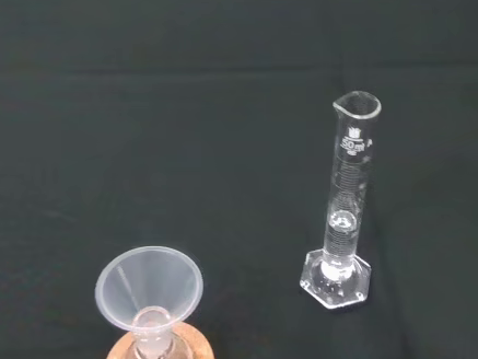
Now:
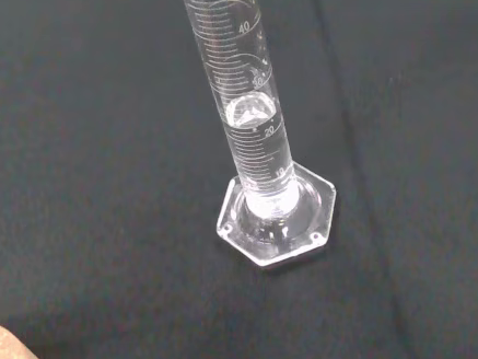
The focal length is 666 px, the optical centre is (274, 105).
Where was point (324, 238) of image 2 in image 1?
[364, 296]
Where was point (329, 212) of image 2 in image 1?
[367, 281]
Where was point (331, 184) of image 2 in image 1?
[369, 265]
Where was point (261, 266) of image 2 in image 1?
[329, 308]
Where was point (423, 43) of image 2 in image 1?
[421, 179]
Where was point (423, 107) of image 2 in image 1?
[421, 222]
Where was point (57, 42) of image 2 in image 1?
[178, 137]
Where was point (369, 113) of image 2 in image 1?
[388, 221]
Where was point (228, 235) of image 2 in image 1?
[307, 288]
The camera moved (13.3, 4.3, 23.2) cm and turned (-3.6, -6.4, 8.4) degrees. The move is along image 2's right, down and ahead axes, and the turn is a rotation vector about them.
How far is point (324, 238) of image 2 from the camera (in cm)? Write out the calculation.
Match in image 1: (364, 296)
Lens distortion: small
With the camera's turn undone = (364, 296) rotated by (3.6, 6.4, -8.4) degrees = (463, 235)
Shift in x = 463 - 324 = 139 px
Pixels from centre = 463 - 274 = 189 px
Depth = (focal length * move right - pixels from centre * move ahead) / shift = (666 * 13.3 - 189 * 23.2) / 139 = (8857.8 - 4384.8) / 139 = 4473 / 139 = 32.2 cm
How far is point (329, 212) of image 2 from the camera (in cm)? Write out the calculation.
Match in image 1: (367, 281)
Lens distortion: small
With the camera's turn undone = (367, 281) rotated by (3.6, 6.4, -8.4) degrees = (464, 220)
Shift in x = 464 - 329 = 135 px
Pixels from centre = 464 - 274 = 190 px
Depth = (focal length * move right - pixels from centre * move ahead) / shift = (666 * 13.3 - 190 * 23.2) / 135 = (8857.8 - 4408) / 135 = 4449.8 / 135 = 33.0 cm
